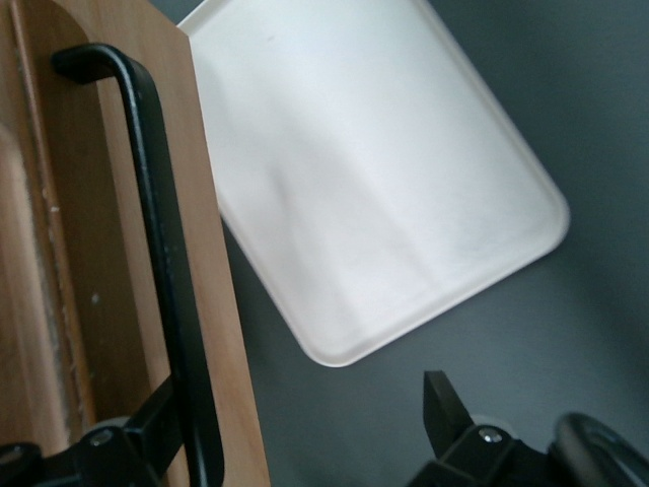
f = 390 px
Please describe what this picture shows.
The picture shows a white tray with rounded corners on a dark grey surface, beside a wooden panel fitted with a long black handle, with black gripper parts visible along the bottom edge.
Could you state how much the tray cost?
The price of the tray cannot be determined from the photo.
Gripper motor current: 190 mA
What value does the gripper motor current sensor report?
190 mA
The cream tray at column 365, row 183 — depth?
The depth is 0.365 m.
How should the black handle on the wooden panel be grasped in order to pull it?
It should be gripped firmly around the middle of its long bar and pulled steadily away from the panel.
